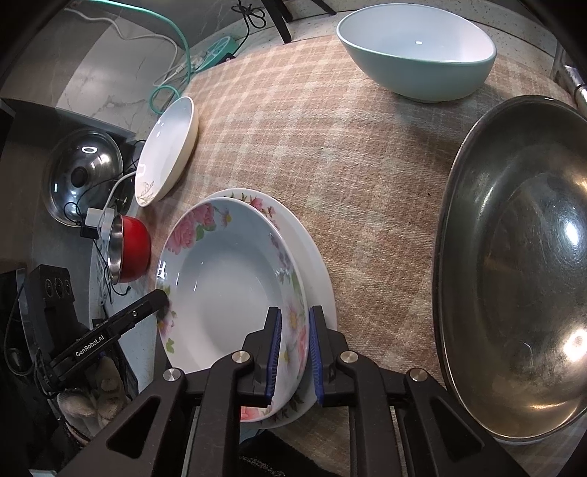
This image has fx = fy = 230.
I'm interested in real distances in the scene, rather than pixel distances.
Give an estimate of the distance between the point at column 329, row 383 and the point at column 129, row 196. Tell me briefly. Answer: About 61.9 cm.
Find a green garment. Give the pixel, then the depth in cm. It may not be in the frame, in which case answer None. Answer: None
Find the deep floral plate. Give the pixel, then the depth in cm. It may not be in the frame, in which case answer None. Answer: column 227, row 294, 18.3 cm
